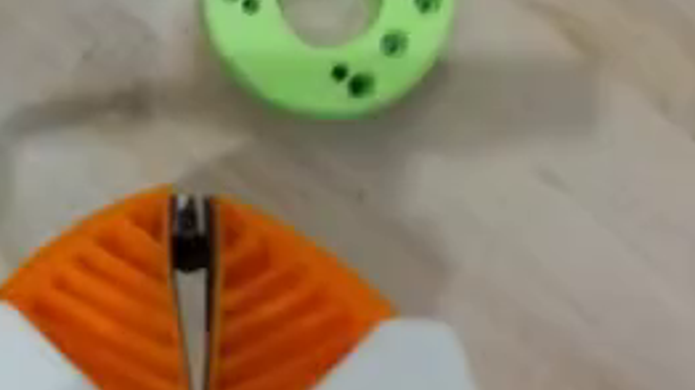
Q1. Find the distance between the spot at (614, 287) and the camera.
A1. 0.396 metres.

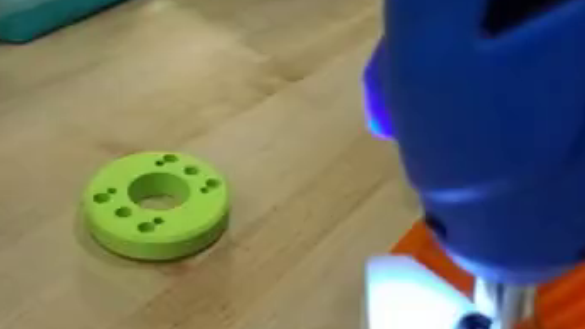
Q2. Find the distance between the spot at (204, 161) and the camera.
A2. 0.461 metres.

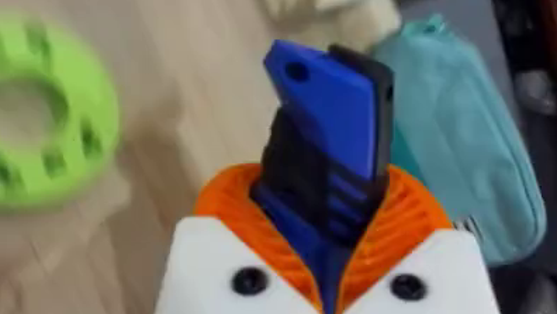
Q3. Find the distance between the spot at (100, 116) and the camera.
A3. 0.255 metres.

